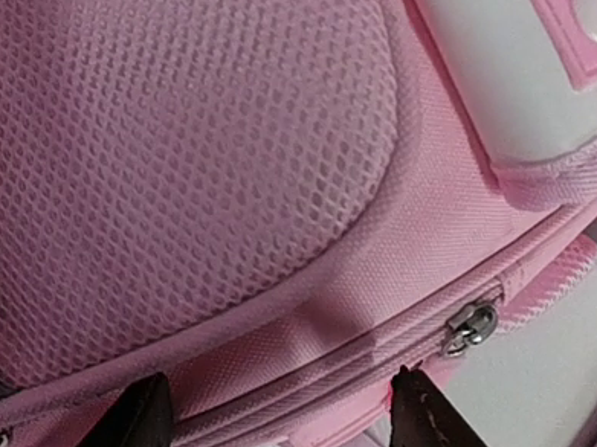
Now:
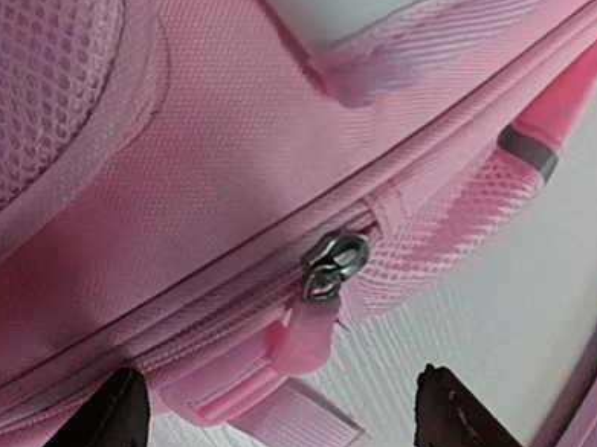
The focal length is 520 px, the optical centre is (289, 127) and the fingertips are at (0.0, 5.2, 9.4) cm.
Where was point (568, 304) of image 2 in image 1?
[589, 360]
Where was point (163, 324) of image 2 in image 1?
[330, 377]
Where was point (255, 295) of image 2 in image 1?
[406, 352]
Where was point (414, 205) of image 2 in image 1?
[527, 280]
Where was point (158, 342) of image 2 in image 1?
[326, 391]
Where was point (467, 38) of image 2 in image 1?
out of view
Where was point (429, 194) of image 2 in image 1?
[537, 271]
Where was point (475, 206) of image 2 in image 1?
[550, 275]
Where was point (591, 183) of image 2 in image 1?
out of view
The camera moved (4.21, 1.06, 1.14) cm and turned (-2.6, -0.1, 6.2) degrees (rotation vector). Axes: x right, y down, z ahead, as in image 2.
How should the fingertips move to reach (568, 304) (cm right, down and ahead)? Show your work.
Same point in image 1: (589, 360)
Lens distortion: too large to triangulate
Estimated depth ~ 27.4 cm
Right of the camera ~ 17.1 cm
Down from the camera ~ 10.8 cm
Offset = (right, down, depth) - fingertips = (17.1, 10.8, 27.4) - (0.0, 5.2, 9.4) = (17.1, 5.6, 18.0) cm
Between the fingers? no
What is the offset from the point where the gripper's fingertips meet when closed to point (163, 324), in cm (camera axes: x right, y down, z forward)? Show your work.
Same point in image 1: (330, 377)
Lens distortion: too large to triangulate
Estimated depth ~ 9.2 cm
Right of the camera ~ -2.4 cm
Down from the camera ~ 3.8 cm
Offset = (right, down, depth) - fingertips = (-2.4, 3.8, 9.2) - (0.0, 5.2, 9.4) = (-2.4, -1.4, -0.2) cm
Between the fingers? maybe
